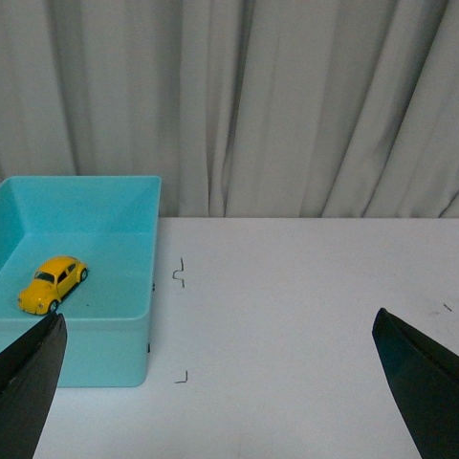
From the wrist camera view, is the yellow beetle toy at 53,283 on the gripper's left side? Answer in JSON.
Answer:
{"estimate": true}
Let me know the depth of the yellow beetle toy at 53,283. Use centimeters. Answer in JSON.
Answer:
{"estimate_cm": 45}
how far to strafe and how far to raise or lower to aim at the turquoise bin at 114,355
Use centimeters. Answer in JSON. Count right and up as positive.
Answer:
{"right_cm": -7, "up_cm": -20}
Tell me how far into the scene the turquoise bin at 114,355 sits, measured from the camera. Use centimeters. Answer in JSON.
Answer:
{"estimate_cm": 35}
